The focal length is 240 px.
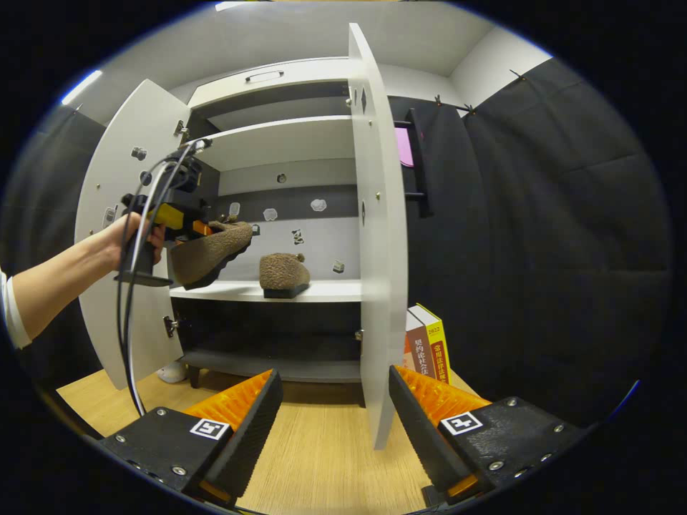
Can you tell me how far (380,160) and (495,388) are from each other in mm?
1128

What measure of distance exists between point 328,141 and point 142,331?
0.74 meters

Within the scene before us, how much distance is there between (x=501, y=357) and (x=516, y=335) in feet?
0.45

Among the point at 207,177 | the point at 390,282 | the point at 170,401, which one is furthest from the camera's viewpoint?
the point at 207,177

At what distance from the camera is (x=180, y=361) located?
416 mm

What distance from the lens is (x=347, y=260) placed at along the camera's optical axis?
730 mm

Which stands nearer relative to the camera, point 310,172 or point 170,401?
point 170,401

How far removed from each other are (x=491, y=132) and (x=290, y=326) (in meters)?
1.31

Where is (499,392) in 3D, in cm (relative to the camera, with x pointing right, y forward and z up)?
(71.5, 66.1, -66.9)

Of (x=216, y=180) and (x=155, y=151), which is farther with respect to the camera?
(x=216, y=180)

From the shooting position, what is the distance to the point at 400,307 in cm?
17.0

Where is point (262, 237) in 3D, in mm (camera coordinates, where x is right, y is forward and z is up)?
(-265, 720, 75)

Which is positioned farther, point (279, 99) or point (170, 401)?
point (279, 99)

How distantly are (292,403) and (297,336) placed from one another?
0.24 meters

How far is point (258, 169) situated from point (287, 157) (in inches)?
4.97

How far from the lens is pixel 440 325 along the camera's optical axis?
1.539 ft

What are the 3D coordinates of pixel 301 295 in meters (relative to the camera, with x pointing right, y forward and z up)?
(-0.082, 0.440, -0.084)

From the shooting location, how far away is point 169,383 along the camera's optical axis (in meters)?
0.41

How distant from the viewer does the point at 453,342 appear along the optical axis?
33.05 inches

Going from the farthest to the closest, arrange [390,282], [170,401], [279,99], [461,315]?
1. [461,315]
2. [279,99]
3. [170,401]
4. [390,282]

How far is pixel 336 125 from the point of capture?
504 millimetres

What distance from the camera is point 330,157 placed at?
2.319 feet

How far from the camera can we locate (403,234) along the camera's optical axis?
0.17 meters
